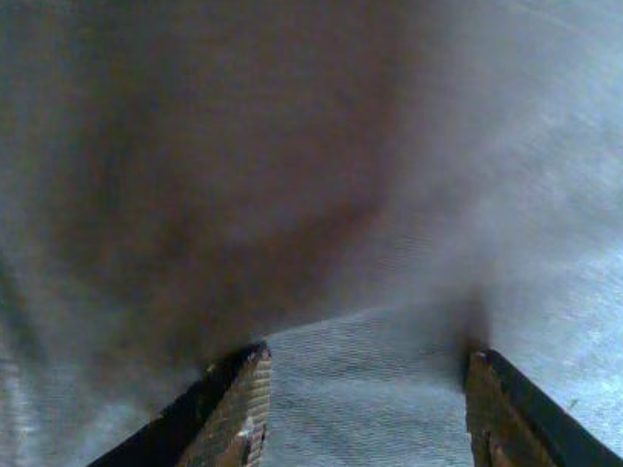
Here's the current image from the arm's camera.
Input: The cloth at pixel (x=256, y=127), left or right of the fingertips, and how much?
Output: 17 mm to the left
